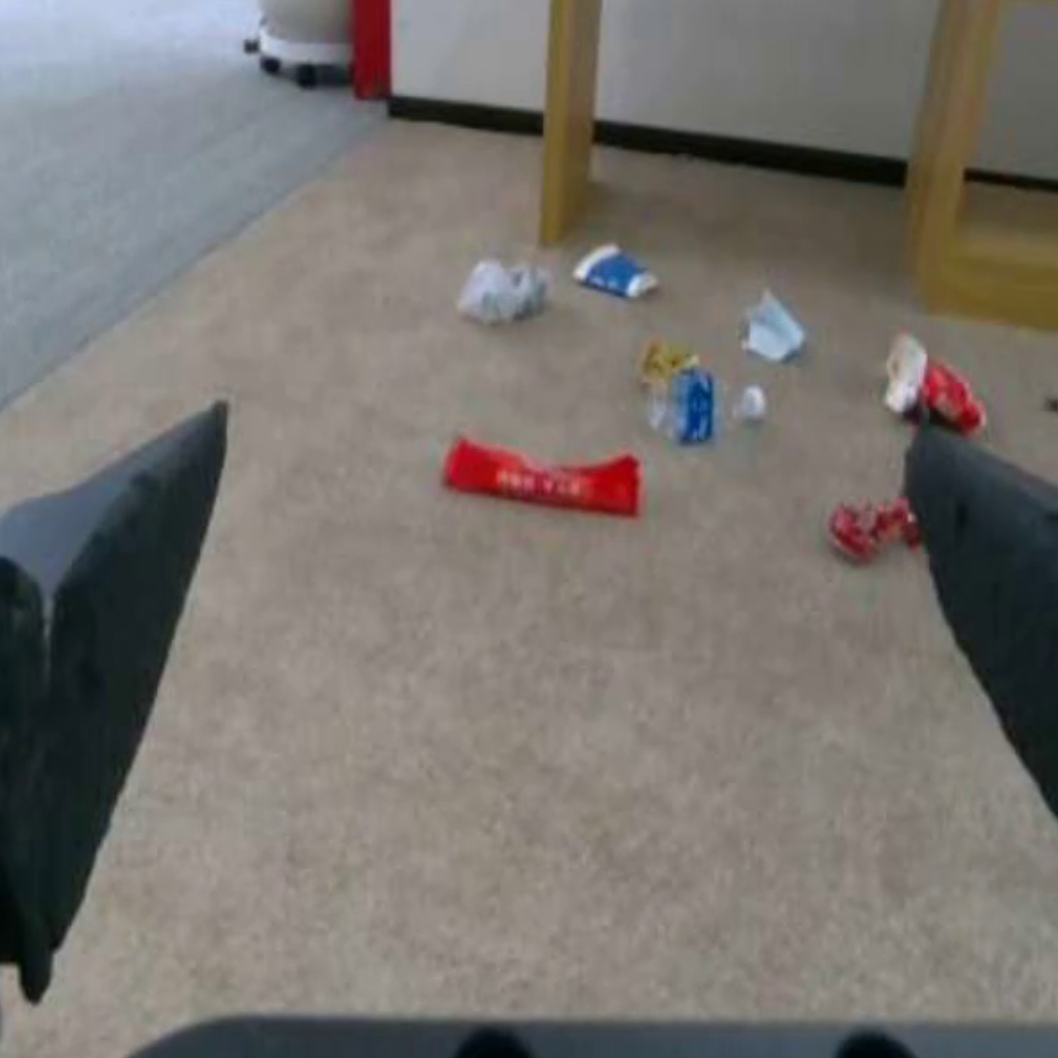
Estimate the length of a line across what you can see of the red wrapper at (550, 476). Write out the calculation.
True size ≈ 23.2 cm
Edge pixels: (443, 465), (639, 486)
Size in pixels = √((639 − 443)² + (486 − 465)²) = 197 px
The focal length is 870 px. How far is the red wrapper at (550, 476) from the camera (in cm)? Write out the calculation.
Distance from the camera = focal length × true size ÷ size in pixels = 870 × 23.2 ÷ 197 = 102.5 cm
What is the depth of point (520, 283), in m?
1.367
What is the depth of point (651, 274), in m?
1.492
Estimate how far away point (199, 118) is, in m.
2.233
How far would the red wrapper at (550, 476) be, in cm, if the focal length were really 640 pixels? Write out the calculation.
Distance from the camera = focal length × true size ÷ size in pixels = 640 × 23.2 ÷ 197 = 75.4 cm
